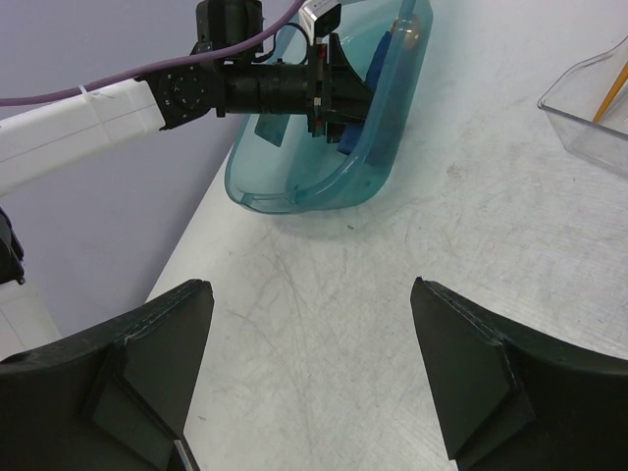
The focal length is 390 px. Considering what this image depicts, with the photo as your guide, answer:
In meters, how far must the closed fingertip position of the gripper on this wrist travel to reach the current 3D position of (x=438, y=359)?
0.055

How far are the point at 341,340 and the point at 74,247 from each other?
53.5cm

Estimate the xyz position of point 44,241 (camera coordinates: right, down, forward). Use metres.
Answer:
(-0.452, 0.013, 0.646)

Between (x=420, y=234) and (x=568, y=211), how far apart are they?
0.128 m

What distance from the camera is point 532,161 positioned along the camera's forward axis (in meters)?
0.337

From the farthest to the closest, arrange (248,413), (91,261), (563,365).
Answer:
(91,261), (248,413), (563,365)

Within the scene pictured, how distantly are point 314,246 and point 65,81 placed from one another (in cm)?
47.1

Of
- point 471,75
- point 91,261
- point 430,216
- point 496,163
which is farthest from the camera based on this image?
point 91,261

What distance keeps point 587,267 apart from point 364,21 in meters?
0.464

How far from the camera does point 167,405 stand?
0.107 metres

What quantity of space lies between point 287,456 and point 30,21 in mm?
667

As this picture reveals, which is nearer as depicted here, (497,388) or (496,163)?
(497,388)

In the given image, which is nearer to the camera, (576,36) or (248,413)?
(576,36)

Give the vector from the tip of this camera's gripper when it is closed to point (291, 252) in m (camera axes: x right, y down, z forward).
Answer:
(-0.023, 0.005, 0.359)

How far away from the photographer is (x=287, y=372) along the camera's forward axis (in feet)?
1.422

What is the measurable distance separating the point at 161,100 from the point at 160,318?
337 millimetres

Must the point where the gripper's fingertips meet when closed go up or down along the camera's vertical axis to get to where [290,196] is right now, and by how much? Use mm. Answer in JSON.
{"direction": "up", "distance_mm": 59}

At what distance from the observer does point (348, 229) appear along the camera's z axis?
45.5cm

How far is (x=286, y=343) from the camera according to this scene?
45.2cm

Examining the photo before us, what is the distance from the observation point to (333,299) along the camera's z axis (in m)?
0.430

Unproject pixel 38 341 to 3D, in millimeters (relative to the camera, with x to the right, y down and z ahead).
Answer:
(-283, 111, 395)

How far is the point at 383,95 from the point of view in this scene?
0.395 metres

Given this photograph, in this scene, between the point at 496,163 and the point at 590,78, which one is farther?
the point at 496,163

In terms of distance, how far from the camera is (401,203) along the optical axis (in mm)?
417

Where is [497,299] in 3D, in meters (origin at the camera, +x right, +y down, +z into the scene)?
(0.151, 0.053, 0.311)

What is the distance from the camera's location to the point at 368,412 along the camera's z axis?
0.349m

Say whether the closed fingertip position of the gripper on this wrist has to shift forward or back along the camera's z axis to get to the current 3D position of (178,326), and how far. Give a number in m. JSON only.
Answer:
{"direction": "back", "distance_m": 0.034}
